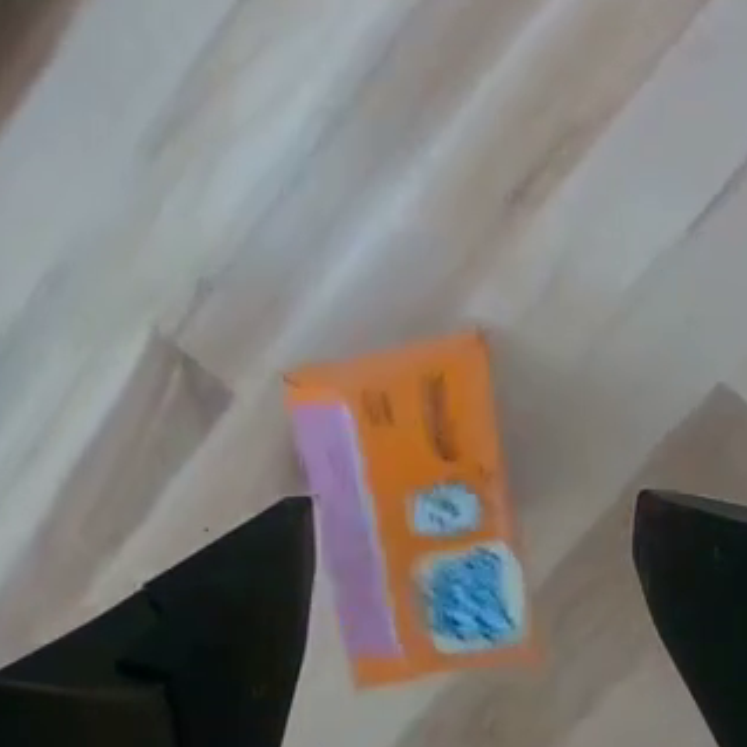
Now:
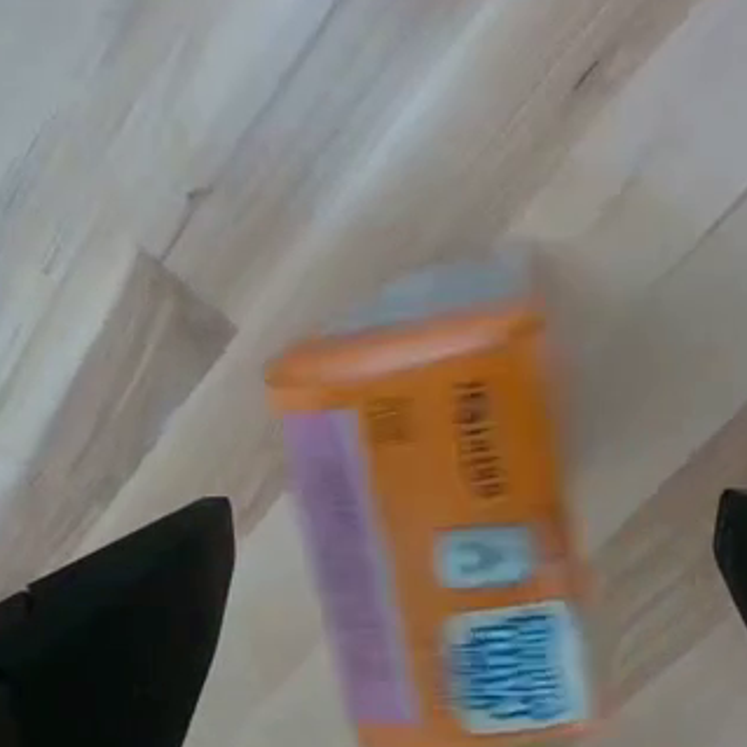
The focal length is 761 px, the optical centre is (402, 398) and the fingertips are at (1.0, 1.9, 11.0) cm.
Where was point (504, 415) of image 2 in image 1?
[458, 404]
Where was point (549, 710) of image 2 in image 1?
[497, 630]
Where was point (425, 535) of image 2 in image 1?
[402, 494]
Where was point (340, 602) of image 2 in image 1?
[341, 553]
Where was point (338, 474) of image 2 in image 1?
[338, 451]
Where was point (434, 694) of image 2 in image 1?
[410, 622]
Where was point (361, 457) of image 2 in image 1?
[355, 438]
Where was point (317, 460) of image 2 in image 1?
[322, 442]
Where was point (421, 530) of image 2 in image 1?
[399, 491]
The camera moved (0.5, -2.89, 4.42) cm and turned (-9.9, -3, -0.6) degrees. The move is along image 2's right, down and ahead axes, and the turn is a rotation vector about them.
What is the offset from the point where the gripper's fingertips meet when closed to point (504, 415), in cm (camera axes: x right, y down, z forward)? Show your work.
Match in image 1: (458, 404)
Lens distortion: small
Corrected for the turn = (458, 404) rotated by (9.9, 3, 0.6) degrees = (500, 272)
Parallax in y = 272 - 415 = -143 px
Pixels from centre = 272 - 398 = -126 px
Depth = (focal length * move down - pixels from centre * move ahead) / parallax = (761 * (-2.89) - (-126) * 4.42) / (-143) = (-2199.29 - (-556.92)) / (-143) = -1642.37 / (-143) = 11.5 cm
Right of the camera = (x - centre x) * depth / focal length = (504 - 402) * 11.5 / 761 = 1.5 cm
Down from the camera = (y - centre y) * depth / focal length = (415 - 398) * 11.5 / 761 = 0.3 cm
Offset = (right, down, depth) - fingertips = (1.5, 0.3, 11.5) - (1.0, 1.9, 11.0) = (0.5, -1.6, 0.5) cm
Would the fingertips close on that exact spot? maybe
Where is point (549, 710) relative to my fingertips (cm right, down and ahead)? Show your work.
Match in image 1: (497, 630)
Lens distortion: small
Corrected for the turn = (497, 630) rotated by (9.9, 3, 0.6) degrees = (532, 495)
Parallax in y = 495 - 710 = -215 px
Pixels from centre = 495 - 398 = 97 px
Depth = (focal length * move down - pixels from centre * move ahead) / parallax = (761 * (-2.89) - 97 * 4.42) / (-215) = (-2199.29 - 428.74) / (-215) = -2628.03 / (-215) = 12.2 cm
Right of the camera = (x - centre x) * depth / focal length = (549 - 402) * 12.2 / 761 = 2.4 cm
Down from the camera = (y - centre y) * depth / focal length = (710 - 398) * 12.2 / 761 = 5.0 cm
Offset = (right, down, depth) - fingertips = (2.4, 5.0, 12.2) - (1.0, 1.9, 11.0) = (1.4, 3.1, 1.2) cm
Would the fingertips close on that exact spot? no
